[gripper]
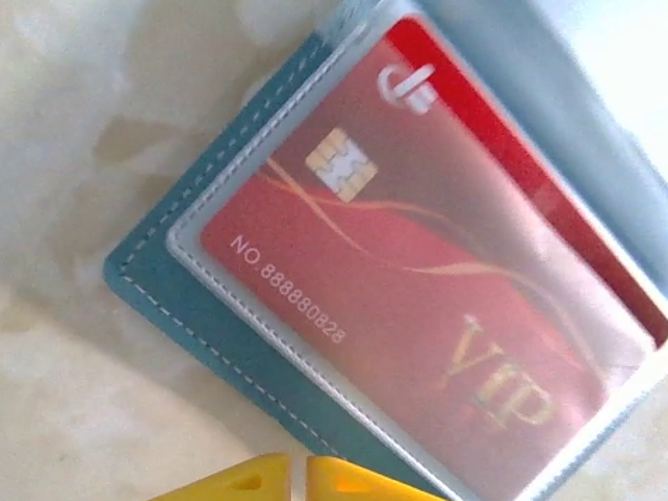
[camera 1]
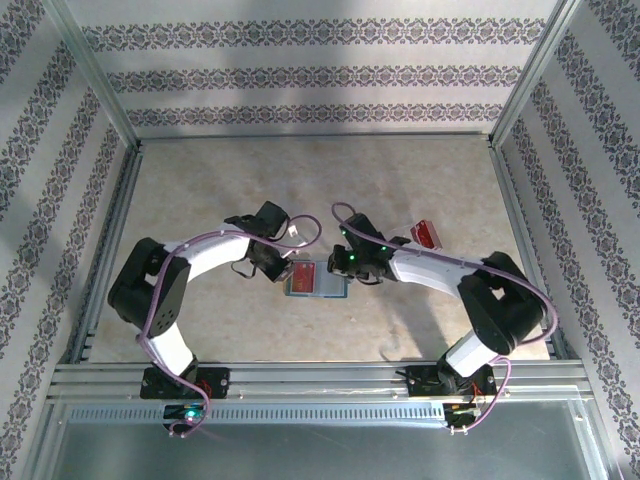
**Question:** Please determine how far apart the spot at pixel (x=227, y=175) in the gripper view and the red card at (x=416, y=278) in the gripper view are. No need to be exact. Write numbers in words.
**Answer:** four centimetres

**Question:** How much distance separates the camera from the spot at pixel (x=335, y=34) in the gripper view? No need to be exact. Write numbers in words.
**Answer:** ten centimetres

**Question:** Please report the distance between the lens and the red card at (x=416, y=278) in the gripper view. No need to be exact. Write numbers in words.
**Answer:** ten centimetres

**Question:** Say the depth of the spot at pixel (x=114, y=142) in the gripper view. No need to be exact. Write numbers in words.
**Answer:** ten centimetres

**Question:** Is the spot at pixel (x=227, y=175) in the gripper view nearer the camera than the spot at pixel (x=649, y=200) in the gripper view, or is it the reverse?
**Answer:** the spot at pixel (x=227, y=175) in the gripper view

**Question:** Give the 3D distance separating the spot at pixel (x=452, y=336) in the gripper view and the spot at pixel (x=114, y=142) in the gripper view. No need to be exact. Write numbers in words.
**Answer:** seven centimetres

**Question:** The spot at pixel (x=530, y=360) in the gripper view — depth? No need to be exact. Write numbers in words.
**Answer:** eleven centimetres

